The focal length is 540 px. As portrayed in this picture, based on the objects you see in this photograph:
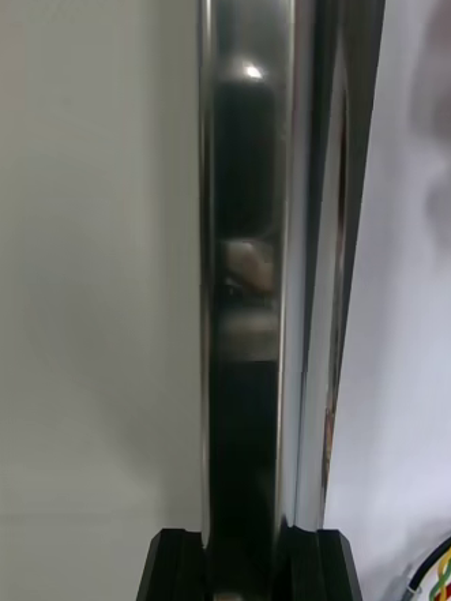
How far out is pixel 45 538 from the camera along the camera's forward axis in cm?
12.5

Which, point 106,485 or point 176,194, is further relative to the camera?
point 106,485

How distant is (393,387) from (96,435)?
0.063m

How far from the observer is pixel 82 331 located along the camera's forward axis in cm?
10.9

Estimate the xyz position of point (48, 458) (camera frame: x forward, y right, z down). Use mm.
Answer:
(118, -38, 34)

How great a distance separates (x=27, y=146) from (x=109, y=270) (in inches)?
1.05

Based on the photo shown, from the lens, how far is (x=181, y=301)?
105 millimetres

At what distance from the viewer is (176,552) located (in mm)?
93

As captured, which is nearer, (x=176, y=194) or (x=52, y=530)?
(x=176, y=194)

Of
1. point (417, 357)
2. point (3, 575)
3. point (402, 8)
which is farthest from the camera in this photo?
point (3, 575)

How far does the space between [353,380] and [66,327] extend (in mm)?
59

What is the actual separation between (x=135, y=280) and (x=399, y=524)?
0.262 ft

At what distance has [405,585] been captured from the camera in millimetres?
125

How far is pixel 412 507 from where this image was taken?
119 millimetres

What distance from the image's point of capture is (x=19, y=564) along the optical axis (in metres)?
0.127

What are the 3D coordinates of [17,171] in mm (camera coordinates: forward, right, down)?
(99, -38, -24)

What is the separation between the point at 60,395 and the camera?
113 mm
